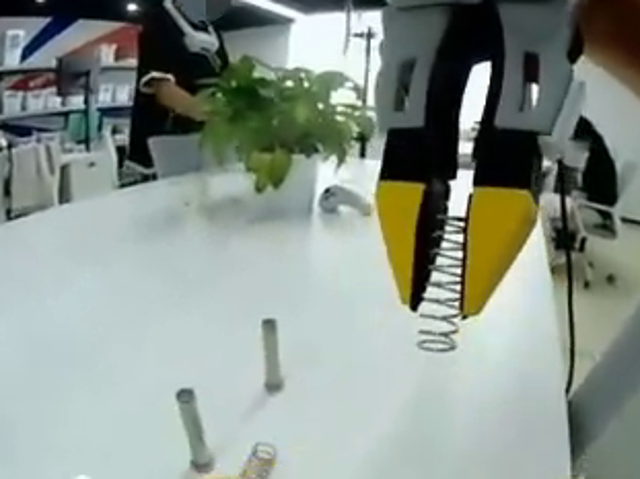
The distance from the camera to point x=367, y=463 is 25.0 cm.
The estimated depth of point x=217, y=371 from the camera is 35.6 cm.
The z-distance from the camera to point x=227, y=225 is 84.2 cm.
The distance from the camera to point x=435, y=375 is 34.7 cm.
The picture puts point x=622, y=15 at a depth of 19.8 cm.
